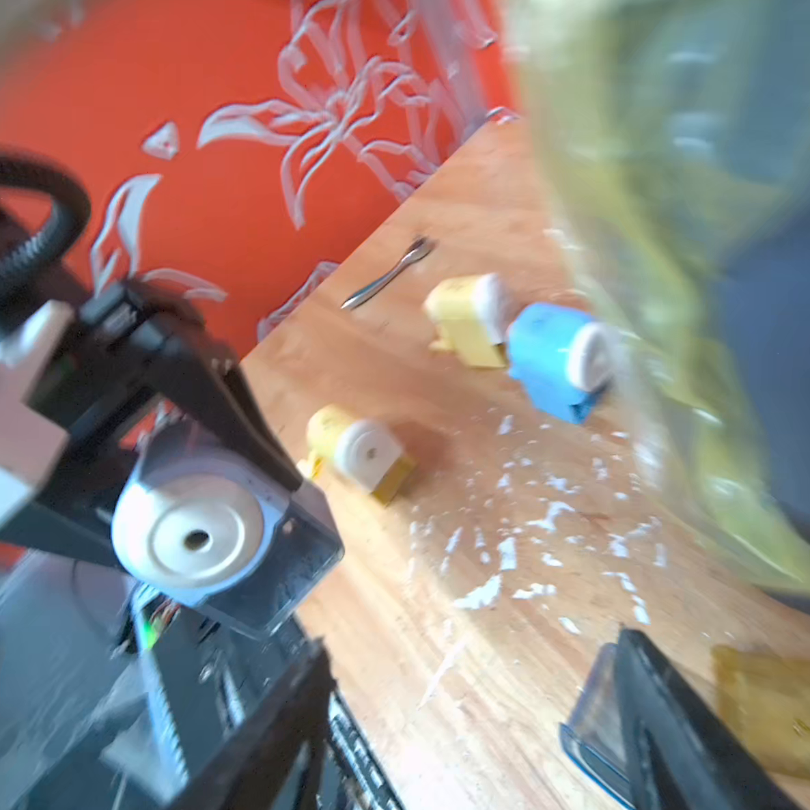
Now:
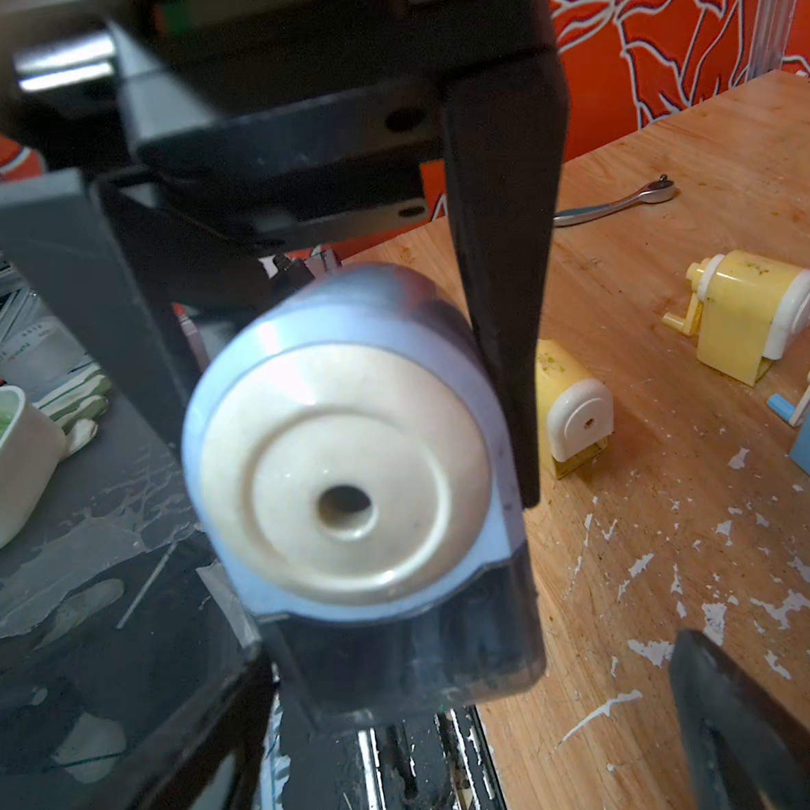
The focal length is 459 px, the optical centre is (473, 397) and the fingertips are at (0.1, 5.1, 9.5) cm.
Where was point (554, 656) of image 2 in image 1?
[406, 644]
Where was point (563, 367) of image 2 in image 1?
[337, 421]
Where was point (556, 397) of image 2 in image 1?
[335, 445]
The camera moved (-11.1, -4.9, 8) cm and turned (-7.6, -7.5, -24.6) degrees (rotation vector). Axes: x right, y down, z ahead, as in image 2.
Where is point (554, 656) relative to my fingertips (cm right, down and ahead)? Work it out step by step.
Same point in image 1: (406, 644)
Lens distortion: small
Without the rotation = (406, 644) rotated by (7.6, 7.5, 24.6) degrees = (390, 534)
Disparity in x = 390 - 554 = -164 px
Pixels from centre = 390 - 473 = -83 px
Depth = (focal length × move right - pixels from centre × move ahead) / disparity = (459 × (-11.1) - (-83) × 8) / (-164) = (-5094.9 - (-664)) / (-164) = -4430.9 / (-164) = 27.0 cm
Right of the camera ≈ 4.8 cm
Down from the camera ≈ 14.2 cm
Offset = (right, down, depth) - fingertips = (4.8, 14.2, 27.0) - (0.1, 5.1, 9.5) = (4.7, 9.1, 17.5) cm
Would closing now pinch that exact spot? no
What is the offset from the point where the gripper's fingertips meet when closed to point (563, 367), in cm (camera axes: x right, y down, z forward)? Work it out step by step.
Same point in image 1: (337, 421)
Lens distortion: small
Without the rotation = (337, 421) rotated by (7.6, 7.5, 24.6) degrees = (413, 317)
Disparity in x = 413 - 563 = -150 px
Pixels from centre = 413 - 473 = -60 px
Depth = (focal length × move right - pixels from centre × move ahead) / disparity = (459 × (-11.1) - (-60) × 8) / (-150) = (-5094.9 - (-480)) / (-150) = -4614.9 / (-150) = 30.8 cm
Right of the camera = (x - centre x) × depth / focal length = (563 - 473) × 30.8 / 459 = 6.0 cm
Down from the camera = (y - centre y) × depth / focal length = (367 - 397) × 30.8 / 459 = -2.0 cm
Offset = (right, down, depth) - fingertips = (6.0, -2.0, 30.8) - (0.1, 5.1, 9.5) = (5.9, -7.1, 21.3) cm
Would closing now pinch that exact spot? no
